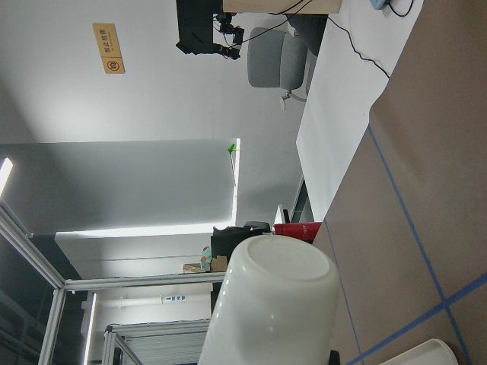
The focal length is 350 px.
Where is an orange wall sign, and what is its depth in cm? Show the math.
Pixel: (112, 49)
Edge pixels: (103, 23), (114, 73)
Size in the image = sqrt((114 - 103)**2 + (73 - 23)**2) = 51 px
Real size ~ 37.7 cm
Distance = focal length * real size / size in the image = 350 * 37.7 / 51 = 258.7 cm
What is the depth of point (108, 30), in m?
2.479
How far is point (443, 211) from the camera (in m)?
0.545
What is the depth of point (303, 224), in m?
1.313
